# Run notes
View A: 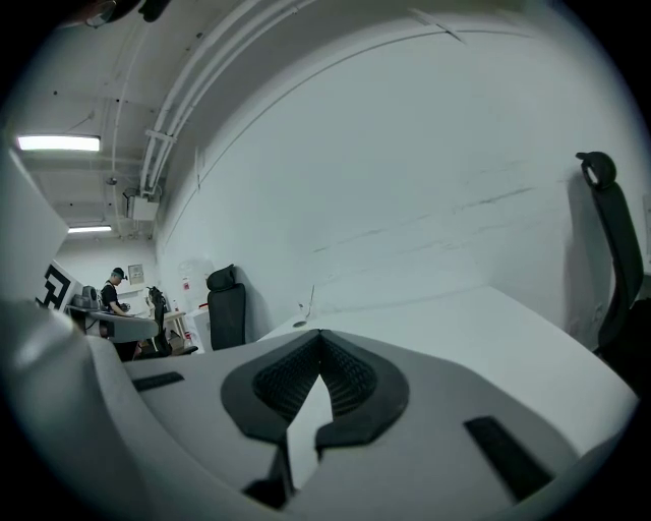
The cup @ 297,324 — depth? 67.0 cm
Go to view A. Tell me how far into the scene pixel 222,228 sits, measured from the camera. 113.4 cm
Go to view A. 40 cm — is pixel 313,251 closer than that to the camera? no
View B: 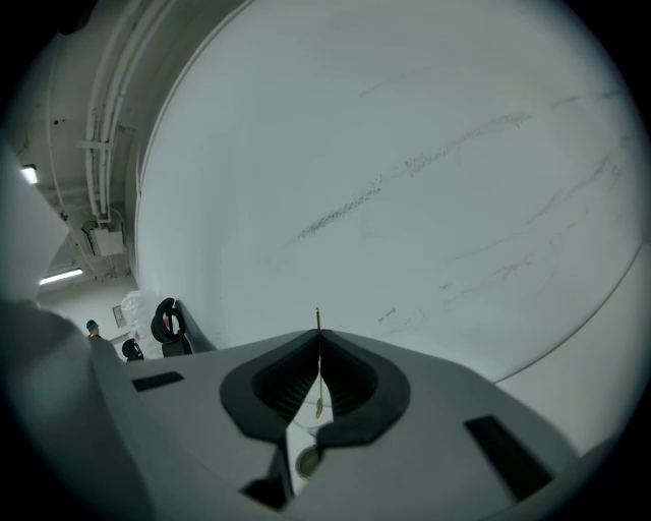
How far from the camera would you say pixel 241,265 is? 25.3 cm
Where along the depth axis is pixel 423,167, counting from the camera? 12.5 cm
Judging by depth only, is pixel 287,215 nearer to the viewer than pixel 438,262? no
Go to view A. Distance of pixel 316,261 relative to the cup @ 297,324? 31.2 cm
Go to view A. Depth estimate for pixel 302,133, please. 72.3 cm
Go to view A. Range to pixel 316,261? 74.5 cm
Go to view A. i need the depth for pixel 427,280 52.7 cm
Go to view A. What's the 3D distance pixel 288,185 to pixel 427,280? 81.1 cm
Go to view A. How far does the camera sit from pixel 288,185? 78.9 cm
